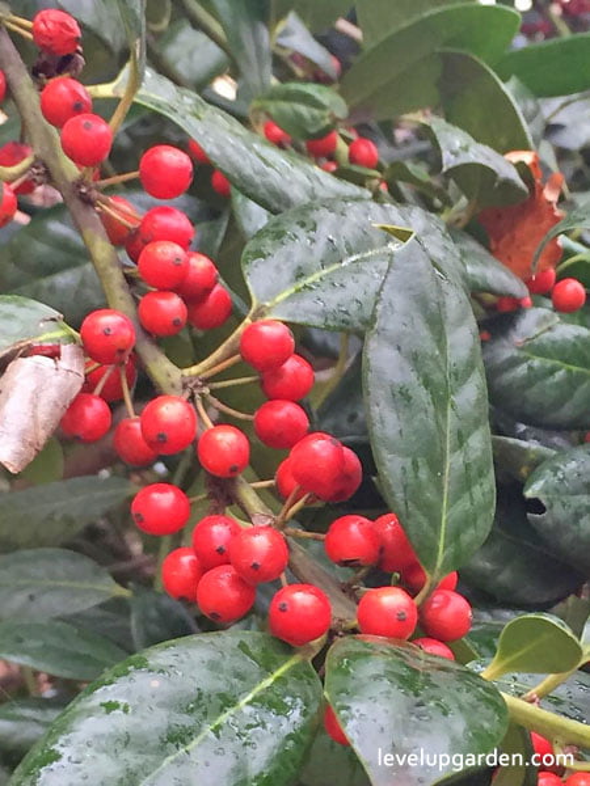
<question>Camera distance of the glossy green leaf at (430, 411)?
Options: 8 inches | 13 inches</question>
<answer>8 inches</answer>
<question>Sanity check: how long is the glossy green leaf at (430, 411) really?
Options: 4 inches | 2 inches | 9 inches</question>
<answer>2 inches</answer>
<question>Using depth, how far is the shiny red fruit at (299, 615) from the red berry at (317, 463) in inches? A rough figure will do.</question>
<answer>1 inch</answer>
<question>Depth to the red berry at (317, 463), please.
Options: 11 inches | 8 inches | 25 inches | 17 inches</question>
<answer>8 inches</answer>
